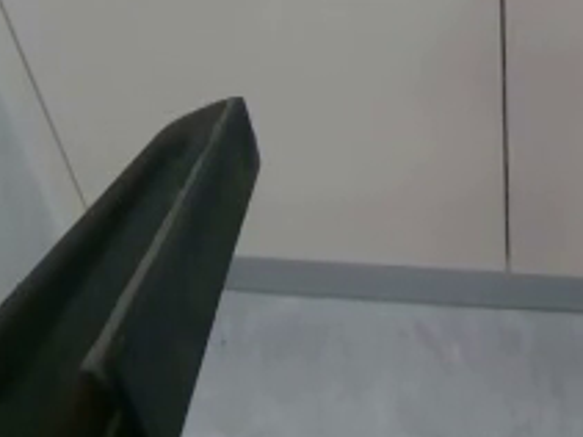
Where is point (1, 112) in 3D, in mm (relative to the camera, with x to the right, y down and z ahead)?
(-244, -96, 861)

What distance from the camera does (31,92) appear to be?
0.845 m

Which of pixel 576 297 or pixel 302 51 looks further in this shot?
pixel 576 297

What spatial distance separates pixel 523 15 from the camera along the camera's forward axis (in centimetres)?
66.5

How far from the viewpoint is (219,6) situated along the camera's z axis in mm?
733

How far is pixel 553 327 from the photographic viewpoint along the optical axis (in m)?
0.937

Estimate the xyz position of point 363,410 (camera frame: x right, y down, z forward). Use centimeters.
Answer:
(7.7, 19.4, 92.8)

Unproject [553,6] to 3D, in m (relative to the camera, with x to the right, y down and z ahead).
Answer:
(0.199, -0.162, 0.652)

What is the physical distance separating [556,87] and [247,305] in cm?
46.8

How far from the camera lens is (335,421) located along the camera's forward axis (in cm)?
92.5

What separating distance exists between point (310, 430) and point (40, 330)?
858mm

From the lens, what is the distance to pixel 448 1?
26.52 inches

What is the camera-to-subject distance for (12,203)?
88.6cm

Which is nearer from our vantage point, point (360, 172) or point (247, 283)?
point (360, 172)

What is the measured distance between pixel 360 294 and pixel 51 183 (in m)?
0.332

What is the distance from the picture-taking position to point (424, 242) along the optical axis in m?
0.873

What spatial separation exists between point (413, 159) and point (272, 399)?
1.018 feet

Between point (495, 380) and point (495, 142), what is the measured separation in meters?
0.282

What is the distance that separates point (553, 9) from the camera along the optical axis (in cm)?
65.4

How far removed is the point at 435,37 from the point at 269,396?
17.15 inches
